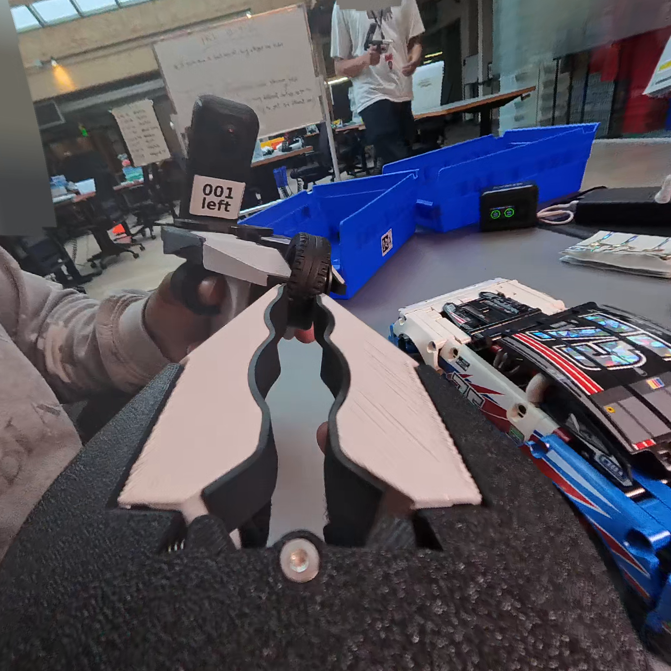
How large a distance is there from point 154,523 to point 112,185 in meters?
5.14

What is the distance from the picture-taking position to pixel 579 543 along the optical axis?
6.2cm

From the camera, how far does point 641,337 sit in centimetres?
20.2

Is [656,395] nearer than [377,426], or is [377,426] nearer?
[377,426]

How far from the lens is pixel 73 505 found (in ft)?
0.19

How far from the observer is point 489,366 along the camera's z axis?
0.780 feet

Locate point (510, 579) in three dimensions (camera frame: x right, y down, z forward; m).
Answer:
(0.025, 0.036, 0.057)

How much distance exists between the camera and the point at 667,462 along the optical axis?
158 mm

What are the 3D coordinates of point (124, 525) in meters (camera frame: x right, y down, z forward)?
(-0.035, 0.031, 0.057)

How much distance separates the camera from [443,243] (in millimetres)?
578

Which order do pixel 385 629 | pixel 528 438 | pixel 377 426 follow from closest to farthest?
1. pixel 385 629
2. pixel 377 426
3. pixel 528 438

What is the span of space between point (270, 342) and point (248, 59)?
2586mm

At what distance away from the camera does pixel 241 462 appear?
6.9 cm

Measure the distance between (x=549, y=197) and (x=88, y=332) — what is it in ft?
2.35

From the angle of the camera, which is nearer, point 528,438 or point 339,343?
point 339,343

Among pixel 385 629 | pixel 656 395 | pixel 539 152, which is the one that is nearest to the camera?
pixel 385 629

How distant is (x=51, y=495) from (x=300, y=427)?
9.23 inches

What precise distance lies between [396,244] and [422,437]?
53.4cm

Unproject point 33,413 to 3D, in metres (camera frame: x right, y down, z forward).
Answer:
(-0.219, 0.056, 0.244)

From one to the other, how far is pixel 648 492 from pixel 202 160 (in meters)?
0.30

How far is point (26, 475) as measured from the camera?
22.1 cm

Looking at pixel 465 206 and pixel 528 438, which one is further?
pixel 465 206

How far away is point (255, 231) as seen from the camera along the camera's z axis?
0.805ft
